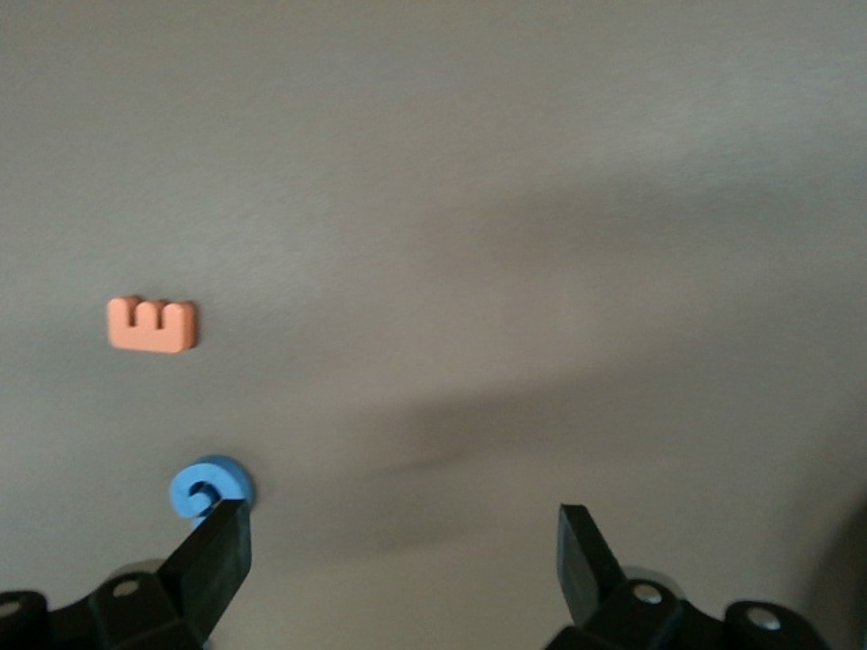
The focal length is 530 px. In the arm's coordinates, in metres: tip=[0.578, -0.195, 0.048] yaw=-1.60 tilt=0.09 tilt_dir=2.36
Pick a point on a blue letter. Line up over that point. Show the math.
Blue letter: at (210, 488)
Going straight down, the gripper lands at: (420, 460)
Error right in the image ≈ -0.090 m
Error up in the image ≈ -0.013 m
Image right, in the arm's axes = (cos(yaw), sin(yaw)) = (cos(-1.60), sin(-1.60)) = (-0.029, -1.000)
Image up, in the arm's axes = (-sin(yaw), cos(yaw)) = (1.000, -0.029)
Move = error right × image right + error up × image up = -0.090 × (-0.029, -1.000) + (-0.013) × (1.000, -0.029) = (-0.010, 0.090) m
Goal = tip + move = (0.578, -0.195) + (-0.010, 0.090) = (0.568, -0.105) m
Length of the move = √((-0.010)² + 0.090²) = 0.091 m
Lined up already (within 0.02 m)? 0.091 ≥ 0.02, so no
